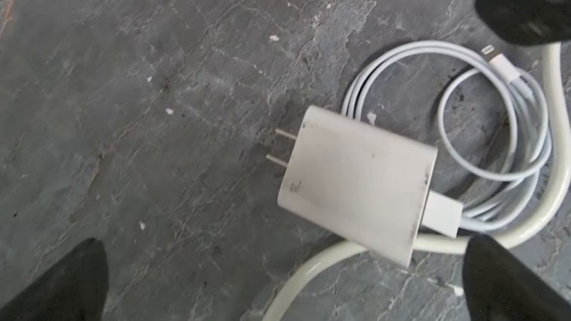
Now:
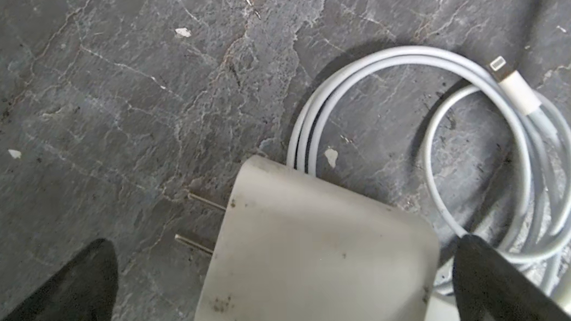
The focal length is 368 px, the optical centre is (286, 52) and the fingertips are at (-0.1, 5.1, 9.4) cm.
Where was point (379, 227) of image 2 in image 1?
[397, 141]
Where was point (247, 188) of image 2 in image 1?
[310, 118]
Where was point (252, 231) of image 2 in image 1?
[314, 142]
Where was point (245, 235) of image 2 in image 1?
[309, 144]
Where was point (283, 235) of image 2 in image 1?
[333, 143]
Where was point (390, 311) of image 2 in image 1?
[405, 191]
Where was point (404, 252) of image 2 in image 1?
[414, 156]
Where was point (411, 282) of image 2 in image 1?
[419, 174]
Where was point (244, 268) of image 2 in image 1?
[309, 164]
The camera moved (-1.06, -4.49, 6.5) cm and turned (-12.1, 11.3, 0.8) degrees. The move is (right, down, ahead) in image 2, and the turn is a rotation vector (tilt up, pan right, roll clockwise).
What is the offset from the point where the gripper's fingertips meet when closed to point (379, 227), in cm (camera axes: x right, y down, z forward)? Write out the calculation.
Same point in image 1: (397, 141)
Lens distortion: small
Corrected for the turn = (397, 141) rotated by (12.1, -11.3, -0.8) degrees = (320, 59)
Parallax in y = 59 - 227 = -168 px
Pixels from centre = 59 - 52 = 7 px
Depth = (focal length * move down - pixels from centre * move ahead) / parallax = (368 * (-4.49) - 7 * 6.5) / (-168) = (-1652.32 - 45.5) / (-168) = -1697.82 / (-168) = 10.1 cm
Right of the camera ~ 2.6 cm
Down from the camera ~ 4.5 cm
From the fingertips = (right, down, depth) - fingertips = (2.6, 4.5, 10.1) - (-0.1, 5.1, 9.4) = (2.7, -0.6, 0.7) cm
Would the fingertips close on that exact spot? maybe
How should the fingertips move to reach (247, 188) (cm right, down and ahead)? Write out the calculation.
Same point in image 1: (310, 118)
Lens distortion: small
Corrected for the turn = (310, 118) rotated by (12.1, -11.3, -0.8) degrees = (237, 40)
Parallax in y = 40 - 188 = -148 px
Pixels from centre = 40 - 52 = -12 px
Depth = (focal length * move down - pixels from centre * move ahead) / parallax = (368 * (-4.49) - (-12) * 6.5) / (-148) = (-1652.32 - (-78)) / (-148) = -1574.32 / (-148) = 10.6 cm
Right of the camera ~ -1.2 cm
Down from the camera ~ 3.7 cm
From the fingertips = (right, down, depth) - fingertips = (-1.2, 3.7, 10.6) - (-0.1, 5.1, 9.4) = (-1.1, -1.4, 1.2) cm
Would the fingertips close on that exact spot? no
